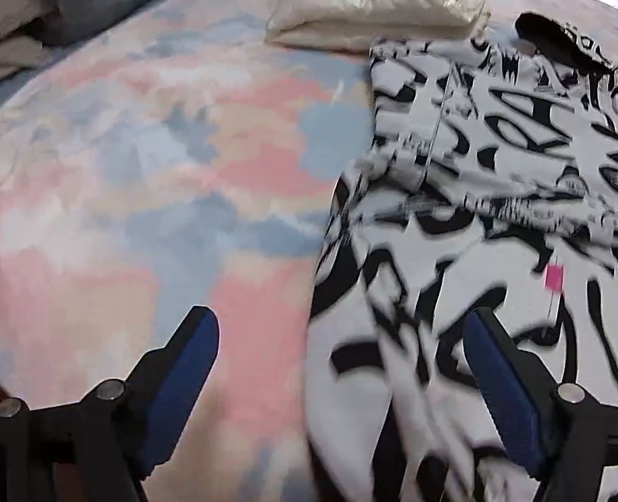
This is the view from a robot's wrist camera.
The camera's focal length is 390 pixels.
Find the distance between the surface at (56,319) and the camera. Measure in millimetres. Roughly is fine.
217
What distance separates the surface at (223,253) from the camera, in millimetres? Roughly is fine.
255
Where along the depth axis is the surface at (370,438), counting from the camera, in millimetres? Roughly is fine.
167
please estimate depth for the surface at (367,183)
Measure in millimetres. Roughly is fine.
298
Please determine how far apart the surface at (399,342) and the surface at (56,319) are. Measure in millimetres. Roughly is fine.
216
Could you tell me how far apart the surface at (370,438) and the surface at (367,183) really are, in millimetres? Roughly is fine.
195
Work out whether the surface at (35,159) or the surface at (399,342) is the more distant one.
surface at (35,159)
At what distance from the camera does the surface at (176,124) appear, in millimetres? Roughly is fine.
343
